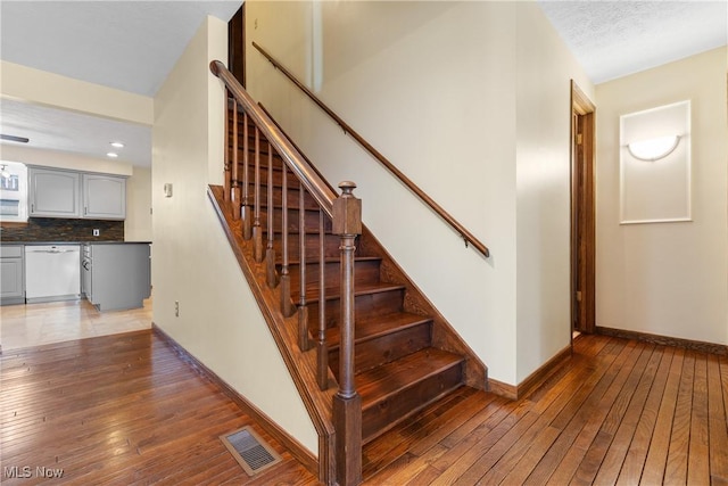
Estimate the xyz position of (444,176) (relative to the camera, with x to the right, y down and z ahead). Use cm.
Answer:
(52, -43, 218)

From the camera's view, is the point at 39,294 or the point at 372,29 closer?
the point at 372,29

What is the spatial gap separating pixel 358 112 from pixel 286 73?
125 cm

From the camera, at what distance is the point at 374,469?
1348 mm

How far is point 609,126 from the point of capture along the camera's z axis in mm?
3189

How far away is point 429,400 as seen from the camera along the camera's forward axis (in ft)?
6.03

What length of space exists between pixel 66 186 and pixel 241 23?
3925mm

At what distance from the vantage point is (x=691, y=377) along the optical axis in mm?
2244

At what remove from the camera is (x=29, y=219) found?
540 centimetres

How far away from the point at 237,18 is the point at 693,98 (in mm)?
4842

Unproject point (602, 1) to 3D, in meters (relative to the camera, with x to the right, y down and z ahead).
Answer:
(1.50, -1.52, 2.12)

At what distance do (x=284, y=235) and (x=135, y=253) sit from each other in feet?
14.1

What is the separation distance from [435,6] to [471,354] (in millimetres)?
2249

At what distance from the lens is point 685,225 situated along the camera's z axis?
2816 millimetres

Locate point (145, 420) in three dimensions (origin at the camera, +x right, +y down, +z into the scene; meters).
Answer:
(-1.11, 0.90, 1.72)

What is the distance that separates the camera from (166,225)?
2949 millimetres

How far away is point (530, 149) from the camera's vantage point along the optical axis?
2066 mm

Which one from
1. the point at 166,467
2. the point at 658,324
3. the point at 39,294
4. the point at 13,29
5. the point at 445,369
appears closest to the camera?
the point at 166,467

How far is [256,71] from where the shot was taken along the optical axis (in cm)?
403

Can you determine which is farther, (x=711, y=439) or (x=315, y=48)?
(x=315, y=48)

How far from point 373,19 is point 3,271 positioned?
6.04 metres

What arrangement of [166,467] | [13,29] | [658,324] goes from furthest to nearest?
1. [658,324]
2. [13,29]
3. [166,467]

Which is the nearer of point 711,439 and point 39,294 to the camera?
point 711,439
